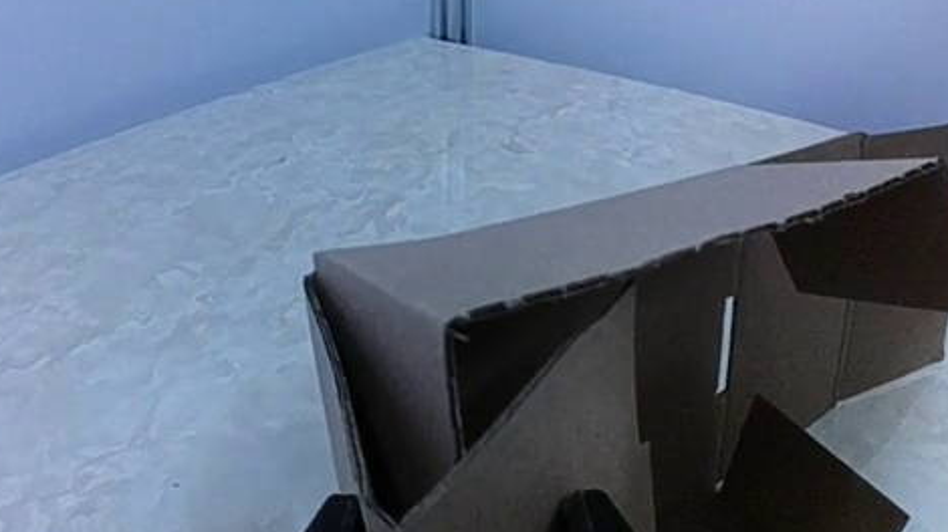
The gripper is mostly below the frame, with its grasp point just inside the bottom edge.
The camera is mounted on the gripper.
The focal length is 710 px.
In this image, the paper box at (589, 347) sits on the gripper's right.
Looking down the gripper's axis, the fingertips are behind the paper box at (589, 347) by 0.013 m.
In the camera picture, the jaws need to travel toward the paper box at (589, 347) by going up.
